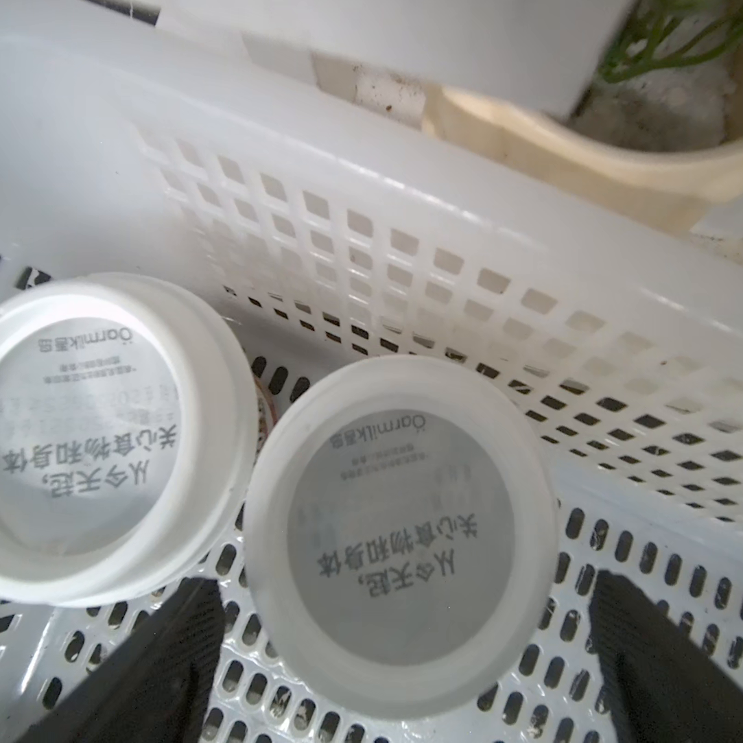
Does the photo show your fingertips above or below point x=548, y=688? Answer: The fingertips appear above point x=548, y=688 in the photo.
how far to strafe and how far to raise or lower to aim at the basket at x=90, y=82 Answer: Slide 67 mm left and 89 mm up.
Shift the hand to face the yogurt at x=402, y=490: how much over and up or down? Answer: 2 mm left and 12 mm up, roughly.
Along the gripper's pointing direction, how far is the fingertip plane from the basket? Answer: I'd say 45 mm.
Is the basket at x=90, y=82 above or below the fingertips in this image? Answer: The basket at x=90, y=82 appears above the fingertips in the image.
